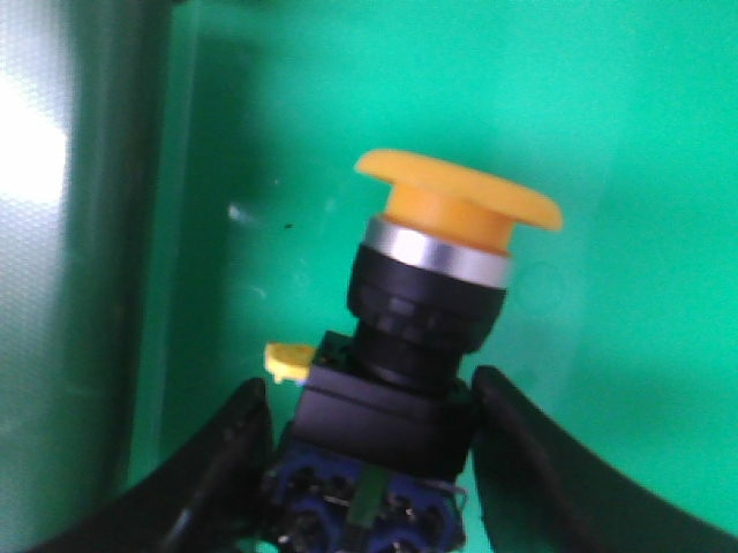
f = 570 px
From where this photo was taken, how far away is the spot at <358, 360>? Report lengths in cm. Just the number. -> 9.8
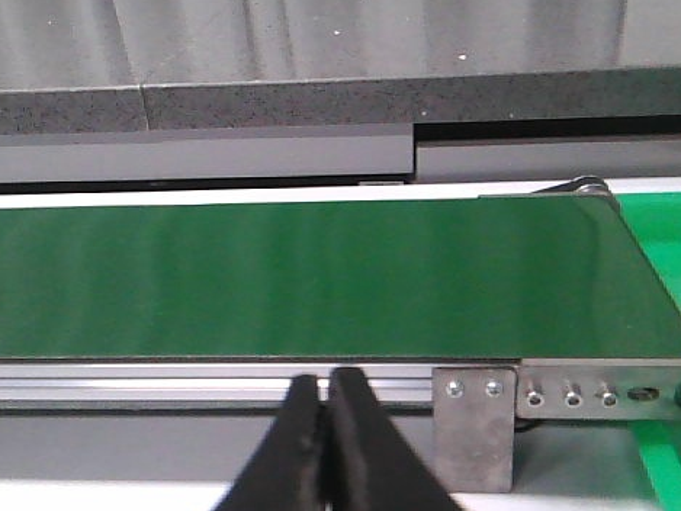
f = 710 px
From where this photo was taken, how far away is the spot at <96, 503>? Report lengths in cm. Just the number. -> 33.0
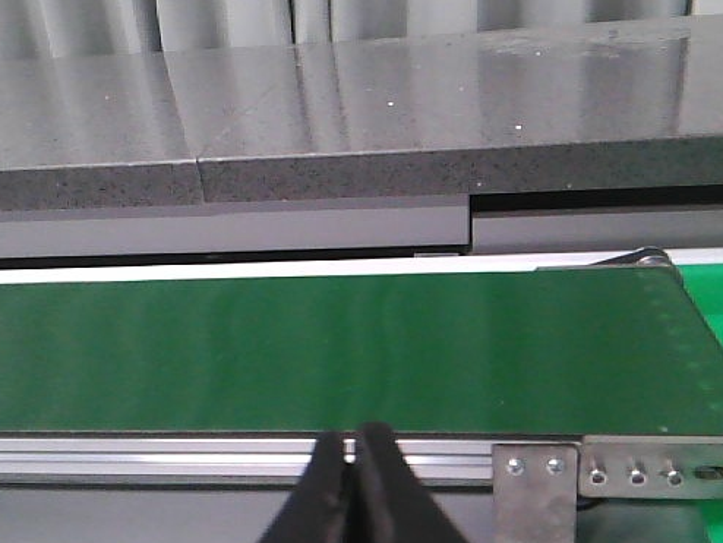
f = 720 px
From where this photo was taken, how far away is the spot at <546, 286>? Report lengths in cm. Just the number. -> 40.1
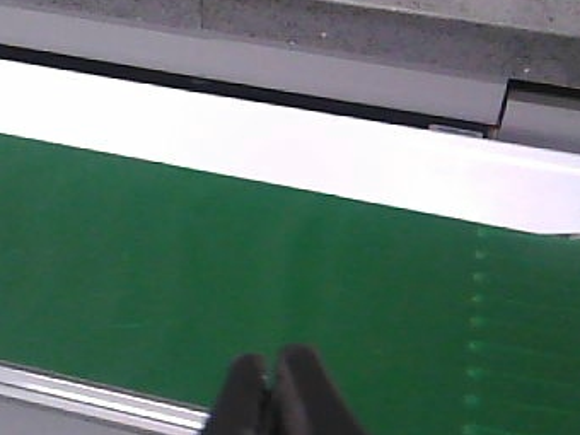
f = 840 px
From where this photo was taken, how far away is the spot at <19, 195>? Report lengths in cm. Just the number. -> 43.4
